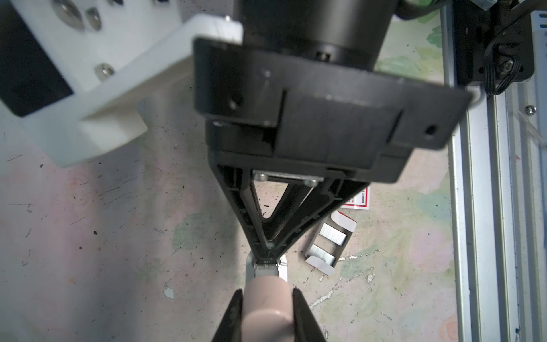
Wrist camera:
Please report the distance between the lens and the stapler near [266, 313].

7.1cm, roughly.

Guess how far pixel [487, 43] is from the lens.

I'd estimate 19.7cm.

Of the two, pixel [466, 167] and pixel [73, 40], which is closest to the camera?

Pixel [73, 40] sits closer.

